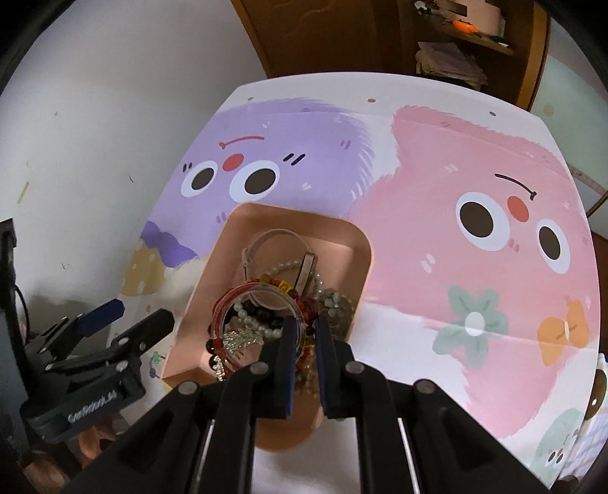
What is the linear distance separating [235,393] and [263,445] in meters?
0.105

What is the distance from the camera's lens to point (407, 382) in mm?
155

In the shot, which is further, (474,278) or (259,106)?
(259,106)

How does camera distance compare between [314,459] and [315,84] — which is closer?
[314,459]

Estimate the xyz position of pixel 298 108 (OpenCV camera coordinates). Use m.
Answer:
(-0.010, -0.242, 0.309)

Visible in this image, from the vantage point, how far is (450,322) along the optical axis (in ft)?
0.535

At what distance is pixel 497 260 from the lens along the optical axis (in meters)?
0.167

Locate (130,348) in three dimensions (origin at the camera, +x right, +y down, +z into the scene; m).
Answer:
(-0.102, 0.051, 0.101)

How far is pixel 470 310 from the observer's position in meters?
0.161

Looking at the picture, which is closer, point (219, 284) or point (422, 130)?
point (219, 284)

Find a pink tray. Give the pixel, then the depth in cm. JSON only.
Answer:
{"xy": [353, 235], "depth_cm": 17.8}

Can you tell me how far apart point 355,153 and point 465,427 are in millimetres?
271

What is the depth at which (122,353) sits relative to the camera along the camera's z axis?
0.303 ft

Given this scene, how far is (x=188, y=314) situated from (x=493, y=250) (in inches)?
11.26

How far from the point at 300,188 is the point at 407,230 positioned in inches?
4.80

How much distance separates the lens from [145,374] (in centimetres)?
21.1

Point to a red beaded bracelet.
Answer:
[236, 300]

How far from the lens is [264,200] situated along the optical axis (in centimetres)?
25.2

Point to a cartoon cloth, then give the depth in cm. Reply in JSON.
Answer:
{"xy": [437, 182], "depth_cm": 21.0}

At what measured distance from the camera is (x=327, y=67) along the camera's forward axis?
1.047m
